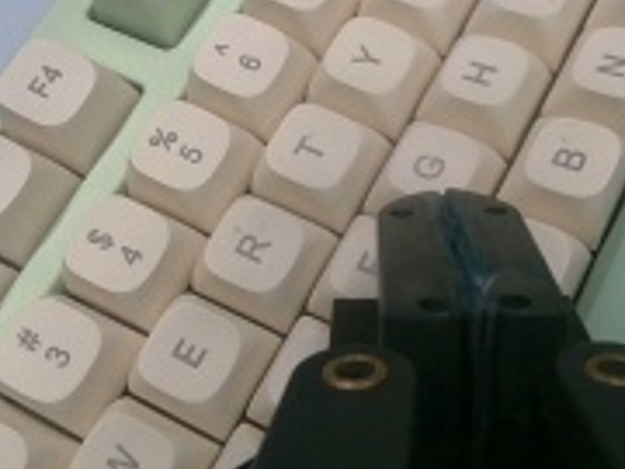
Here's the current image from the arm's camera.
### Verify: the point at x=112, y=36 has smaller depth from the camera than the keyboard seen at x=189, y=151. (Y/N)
N

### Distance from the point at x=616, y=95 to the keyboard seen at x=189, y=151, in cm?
Approximately 6.8 centimetres

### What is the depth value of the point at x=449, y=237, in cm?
Approximately 9.8 centimetres

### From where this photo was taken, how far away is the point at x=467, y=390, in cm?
Approximately 8.3 centimetres

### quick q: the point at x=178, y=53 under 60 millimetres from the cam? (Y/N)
N

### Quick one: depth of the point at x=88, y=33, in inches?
Approximately 5.9 inches

